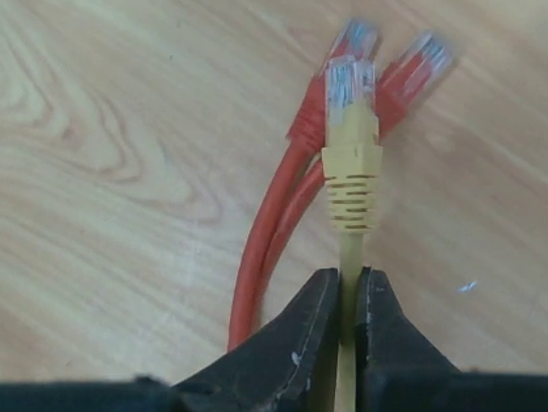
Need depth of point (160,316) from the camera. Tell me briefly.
Approximately 7.6 in.
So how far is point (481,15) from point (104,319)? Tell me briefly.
Roughly 6.2 in in a straight line.
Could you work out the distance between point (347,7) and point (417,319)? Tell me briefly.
My estimate is 4.1 in.
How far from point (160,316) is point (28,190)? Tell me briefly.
approx 2.4 in
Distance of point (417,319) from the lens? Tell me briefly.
Roughly 7.0 in from the viewpoint.
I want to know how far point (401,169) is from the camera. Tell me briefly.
It's 7.0 in away.
